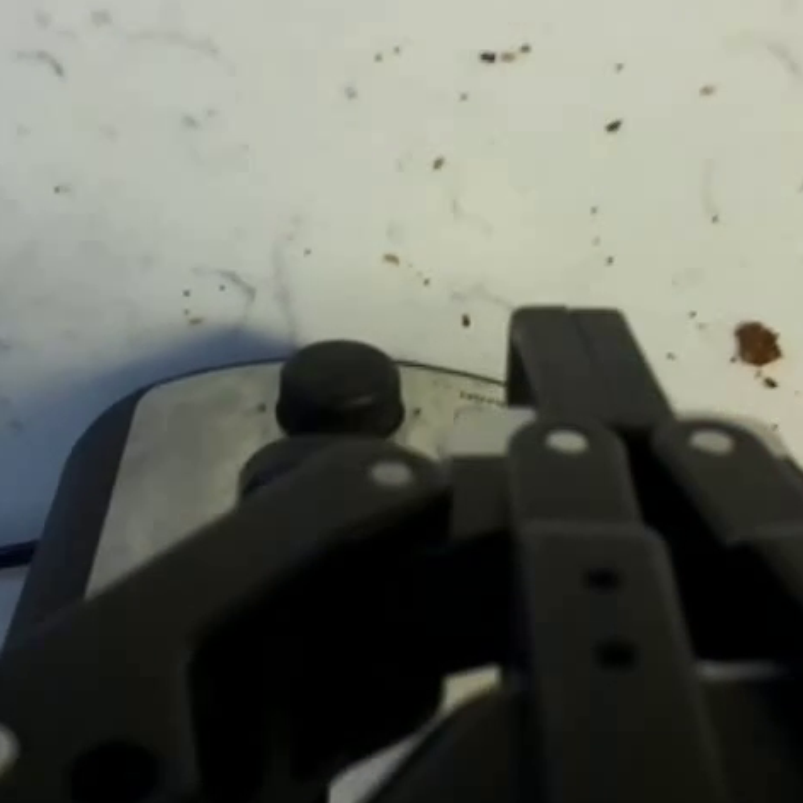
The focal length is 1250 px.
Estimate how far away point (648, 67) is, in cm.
28.5
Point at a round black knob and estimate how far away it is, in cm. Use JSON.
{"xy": [340, 394], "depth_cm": 27.6}
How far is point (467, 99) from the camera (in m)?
0.290
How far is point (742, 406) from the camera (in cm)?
32.9
